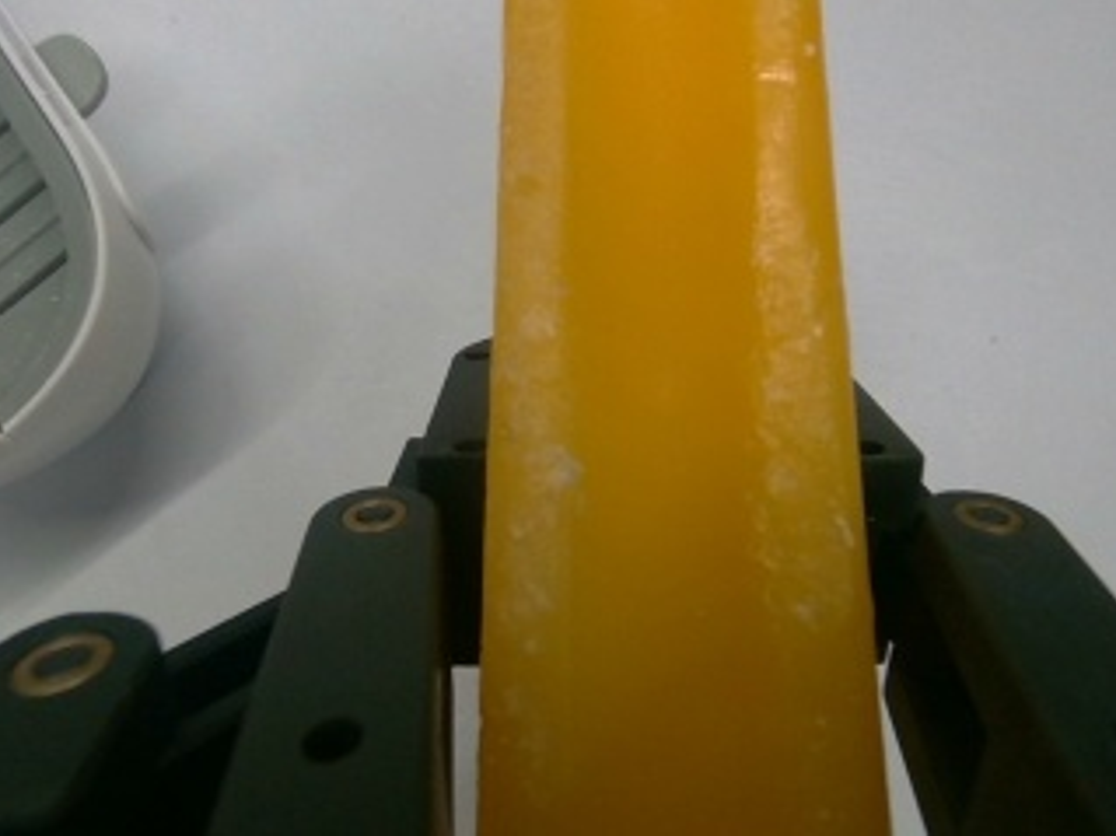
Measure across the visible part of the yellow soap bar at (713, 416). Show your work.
Physical span ≈ 3.6 cm
Endpoints: (491, 416), (851, 416)
Apparent span = 851 − 491 = 360 px
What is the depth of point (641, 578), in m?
0.071
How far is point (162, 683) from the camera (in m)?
0.063
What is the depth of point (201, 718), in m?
0.067
